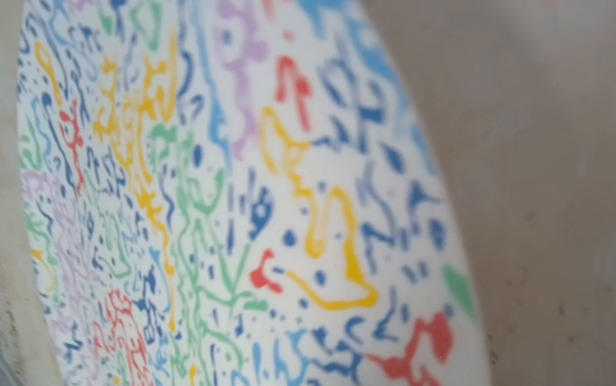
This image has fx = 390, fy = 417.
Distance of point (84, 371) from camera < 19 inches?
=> yes
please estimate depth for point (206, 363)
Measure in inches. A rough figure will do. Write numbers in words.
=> five inches
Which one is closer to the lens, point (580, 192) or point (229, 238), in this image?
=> point (580, 192)
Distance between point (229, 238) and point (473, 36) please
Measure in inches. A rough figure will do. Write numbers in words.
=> three inches
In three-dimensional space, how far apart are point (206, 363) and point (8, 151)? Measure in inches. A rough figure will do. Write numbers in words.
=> eight inches
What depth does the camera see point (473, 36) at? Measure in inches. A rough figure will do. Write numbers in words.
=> three inches
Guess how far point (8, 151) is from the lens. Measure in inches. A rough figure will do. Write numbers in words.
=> ten inches
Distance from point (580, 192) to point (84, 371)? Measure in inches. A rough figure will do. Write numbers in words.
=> ten inches
